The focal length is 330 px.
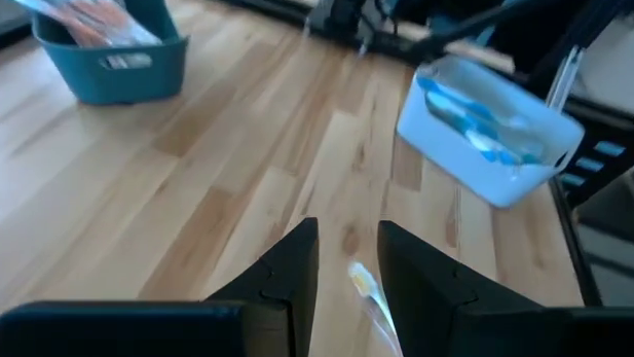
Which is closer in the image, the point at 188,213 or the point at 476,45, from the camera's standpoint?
the point at 188,213

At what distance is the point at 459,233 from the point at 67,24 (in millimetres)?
490

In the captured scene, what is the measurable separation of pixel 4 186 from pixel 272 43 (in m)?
0.41

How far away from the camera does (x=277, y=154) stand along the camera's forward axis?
1.295 ft

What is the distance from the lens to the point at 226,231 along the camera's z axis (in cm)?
31.6

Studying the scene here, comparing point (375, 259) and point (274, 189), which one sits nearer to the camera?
point (375, 259)

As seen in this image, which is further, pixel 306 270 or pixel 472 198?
pixel 472 198

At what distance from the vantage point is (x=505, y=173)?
37.2 centimetres

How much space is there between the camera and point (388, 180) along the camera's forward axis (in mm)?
406

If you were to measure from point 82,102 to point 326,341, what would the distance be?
0.37m

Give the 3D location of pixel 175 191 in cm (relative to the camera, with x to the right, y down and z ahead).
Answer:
(-14.2, 1.3, 33.2)

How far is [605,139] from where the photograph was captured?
610mm

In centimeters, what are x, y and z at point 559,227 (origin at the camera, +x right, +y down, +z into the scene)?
(30.6, 6.2, 41.7)

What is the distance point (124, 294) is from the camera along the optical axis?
0.854ft

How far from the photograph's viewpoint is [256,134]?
0.41 meters

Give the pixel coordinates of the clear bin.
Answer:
(488,127)

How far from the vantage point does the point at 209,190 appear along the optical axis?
0.34 metres
